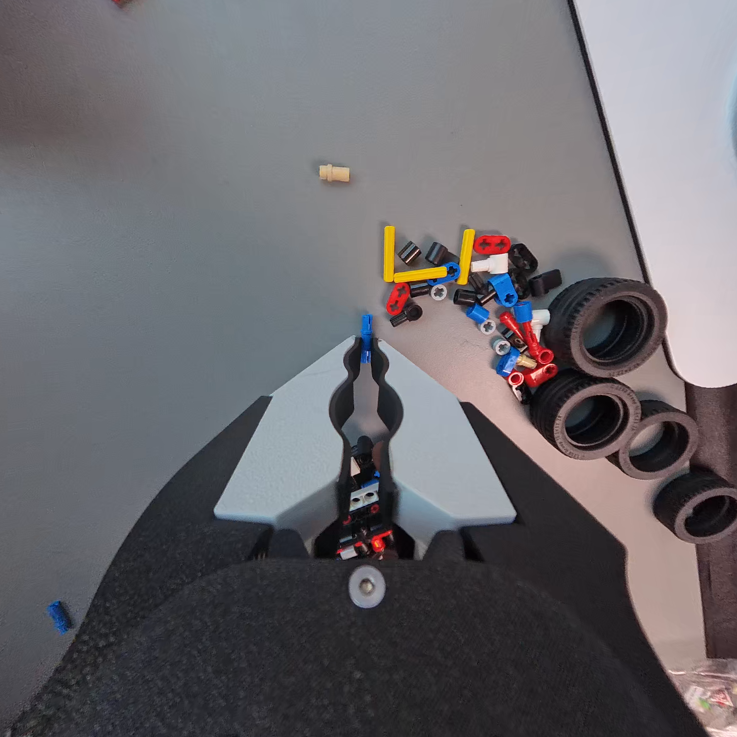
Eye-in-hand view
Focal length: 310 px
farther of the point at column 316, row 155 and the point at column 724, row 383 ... the point at column 724, row 383
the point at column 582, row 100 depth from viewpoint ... 12.4 centimetres
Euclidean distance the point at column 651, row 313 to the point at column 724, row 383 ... 8.0 centimetres
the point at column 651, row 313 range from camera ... 13.2 centimetres
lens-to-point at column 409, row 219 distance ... 13.7 centimetres
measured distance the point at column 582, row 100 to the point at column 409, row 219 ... 8.0 centimetres
